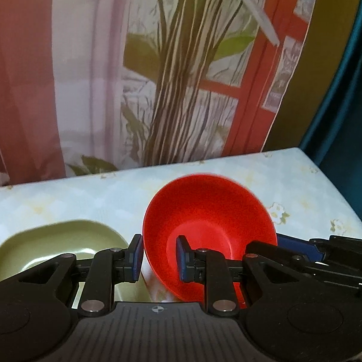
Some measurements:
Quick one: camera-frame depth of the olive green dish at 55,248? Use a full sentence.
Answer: The olive green dish at 55,248 sits 0.191 m from the camera.
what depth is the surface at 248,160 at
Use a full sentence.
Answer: The scene depth at the surface at 248,160 is 0.401 m.
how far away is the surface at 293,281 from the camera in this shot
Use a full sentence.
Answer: The surface at 293,281 appears at a camera distance of 0.072 m.
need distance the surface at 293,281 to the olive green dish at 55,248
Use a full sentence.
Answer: The actual distance between the surface at 293,281 and the olive green dish at 55,248 is close to 0.209 m.
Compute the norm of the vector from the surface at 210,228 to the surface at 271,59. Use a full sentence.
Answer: As the crow flies, the surface at 210,228 to the surface at 271,59 is 0.295 m.
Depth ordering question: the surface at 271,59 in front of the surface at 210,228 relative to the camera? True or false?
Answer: false
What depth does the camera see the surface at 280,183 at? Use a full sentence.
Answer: The surface at 280,183 lies at roughly 0.366 m from the camera.
